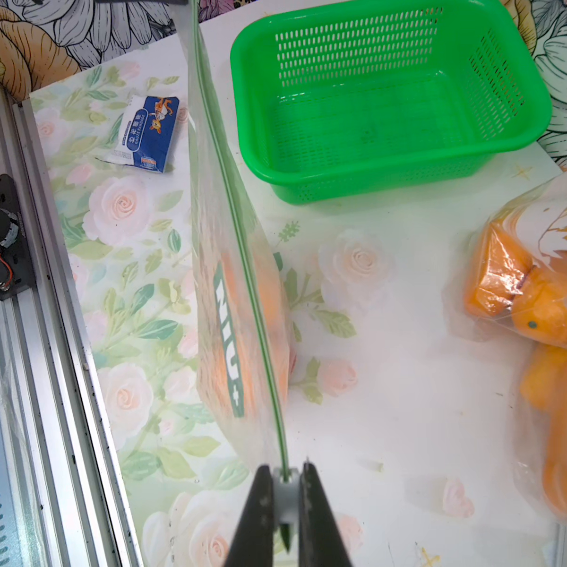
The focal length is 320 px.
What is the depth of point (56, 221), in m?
0.47
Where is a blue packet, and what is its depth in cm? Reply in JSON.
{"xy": [150, 115], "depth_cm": 47.8}
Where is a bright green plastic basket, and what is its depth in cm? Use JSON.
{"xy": [383, 93], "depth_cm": 50.5}
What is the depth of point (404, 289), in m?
0.42
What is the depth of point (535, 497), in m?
0.34
